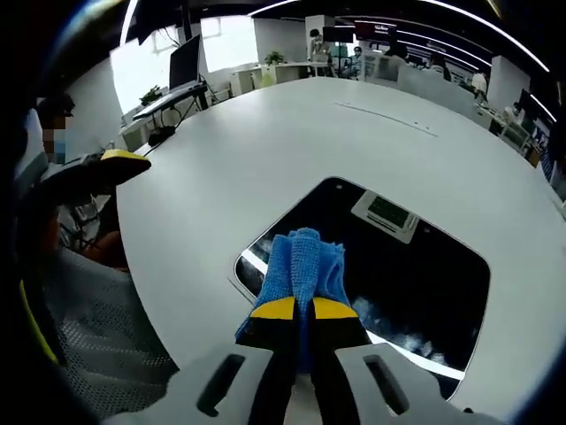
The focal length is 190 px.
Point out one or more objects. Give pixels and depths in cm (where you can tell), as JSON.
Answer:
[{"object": "white table", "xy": [265, 150], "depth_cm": 28.3}, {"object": "blue cleaning cloth", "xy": [305, 261], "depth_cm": 12.1}, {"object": "flat rectangular mirror", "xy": [407, 283]}]

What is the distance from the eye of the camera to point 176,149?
1.157 feet

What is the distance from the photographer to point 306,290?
0.11 metres

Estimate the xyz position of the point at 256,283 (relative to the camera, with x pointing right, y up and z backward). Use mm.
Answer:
(-30, -54, -140)

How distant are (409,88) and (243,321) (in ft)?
3.82

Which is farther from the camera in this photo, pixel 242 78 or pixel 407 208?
pixel 242 78

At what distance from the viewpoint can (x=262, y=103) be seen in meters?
0.52

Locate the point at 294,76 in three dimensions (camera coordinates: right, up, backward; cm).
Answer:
(1.3, 302.4, -324.1)

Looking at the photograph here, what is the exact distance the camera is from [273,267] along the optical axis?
0.433ft

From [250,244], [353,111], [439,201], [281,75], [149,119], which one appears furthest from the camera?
[281,75]

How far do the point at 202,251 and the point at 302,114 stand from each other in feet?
1.22

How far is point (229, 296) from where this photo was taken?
0.448 ft

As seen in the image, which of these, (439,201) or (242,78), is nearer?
(439,201)

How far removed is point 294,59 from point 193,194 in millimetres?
5452

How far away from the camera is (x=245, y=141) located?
31.8cm

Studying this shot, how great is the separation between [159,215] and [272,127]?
27.2cm

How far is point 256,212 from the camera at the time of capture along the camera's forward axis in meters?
0.20

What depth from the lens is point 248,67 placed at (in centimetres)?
366.8
